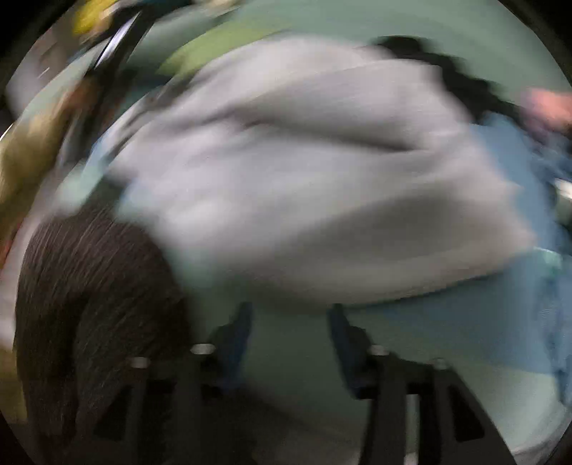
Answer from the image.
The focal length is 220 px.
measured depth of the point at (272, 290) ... 14.3 centimetres
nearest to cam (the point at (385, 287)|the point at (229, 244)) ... The point at (385, 287)
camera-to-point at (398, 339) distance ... 11.3 centimetres
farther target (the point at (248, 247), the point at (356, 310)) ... The point at (248, 247)
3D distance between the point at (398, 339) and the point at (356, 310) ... 3.3 centimetres
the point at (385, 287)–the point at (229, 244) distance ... 11.0 centimetres
